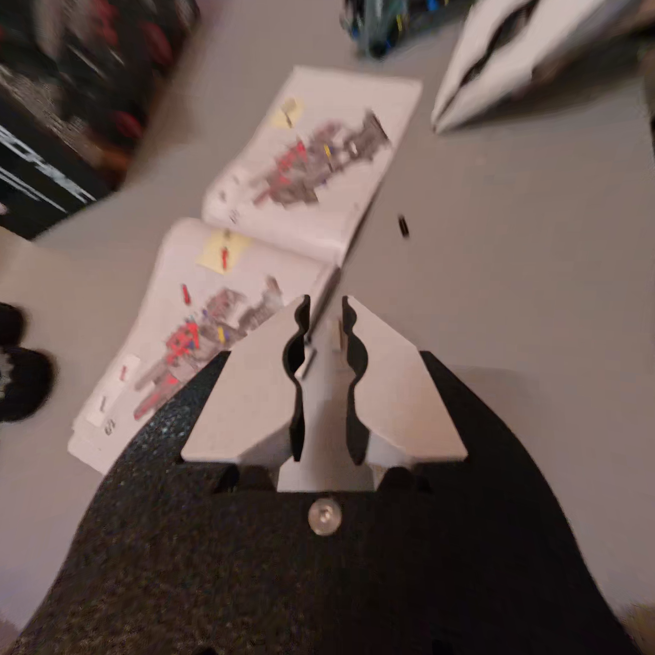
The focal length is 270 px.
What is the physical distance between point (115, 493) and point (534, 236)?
0.824 feet

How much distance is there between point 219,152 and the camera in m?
0.26

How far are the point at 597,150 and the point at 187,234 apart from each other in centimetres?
31.0

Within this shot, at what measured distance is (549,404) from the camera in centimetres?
16.1

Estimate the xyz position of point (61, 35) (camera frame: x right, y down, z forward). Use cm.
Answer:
(-19.4, -21.3, 20.1)

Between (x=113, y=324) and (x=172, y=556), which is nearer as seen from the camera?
(x=172, y=556)

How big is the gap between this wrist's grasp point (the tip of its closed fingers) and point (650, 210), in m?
0.23

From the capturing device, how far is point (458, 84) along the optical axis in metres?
0.20

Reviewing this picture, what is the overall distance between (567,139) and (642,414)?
200 mm

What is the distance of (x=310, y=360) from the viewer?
0.19 metres

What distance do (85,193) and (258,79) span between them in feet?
0.66

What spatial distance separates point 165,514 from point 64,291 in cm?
27.2

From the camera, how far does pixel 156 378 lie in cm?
19.8

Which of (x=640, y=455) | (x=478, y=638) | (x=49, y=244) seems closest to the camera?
(x=478, y=638)

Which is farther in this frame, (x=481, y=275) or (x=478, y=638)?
(x=481, y=275)

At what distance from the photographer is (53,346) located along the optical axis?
220 mm

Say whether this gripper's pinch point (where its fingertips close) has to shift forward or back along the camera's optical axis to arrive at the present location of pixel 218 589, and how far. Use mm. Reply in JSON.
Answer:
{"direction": "back", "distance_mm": 111}

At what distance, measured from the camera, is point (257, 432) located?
69 millimetres

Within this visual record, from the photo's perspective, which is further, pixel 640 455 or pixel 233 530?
pixel 640 455

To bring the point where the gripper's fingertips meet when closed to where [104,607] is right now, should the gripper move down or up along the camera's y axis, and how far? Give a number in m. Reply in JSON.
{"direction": "down", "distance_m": 0.055}

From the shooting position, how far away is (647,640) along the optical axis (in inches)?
5.06

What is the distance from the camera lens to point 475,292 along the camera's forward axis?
186mm

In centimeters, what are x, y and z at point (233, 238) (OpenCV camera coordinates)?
(-6.9, -6.6, 20.4)

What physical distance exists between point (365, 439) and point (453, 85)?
0.26m

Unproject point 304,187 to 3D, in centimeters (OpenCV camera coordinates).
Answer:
(-1.9, -11.3, 22.3)

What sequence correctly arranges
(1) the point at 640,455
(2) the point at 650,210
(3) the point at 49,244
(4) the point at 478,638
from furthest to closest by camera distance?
(3) the point at 49,244 > (2) the point at 650,210 > (1) the point at 640,455 > (4) the point at 478,638

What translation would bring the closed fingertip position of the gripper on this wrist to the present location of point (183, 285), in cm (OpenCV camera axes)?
(-10.7, -1.7, 5.1)
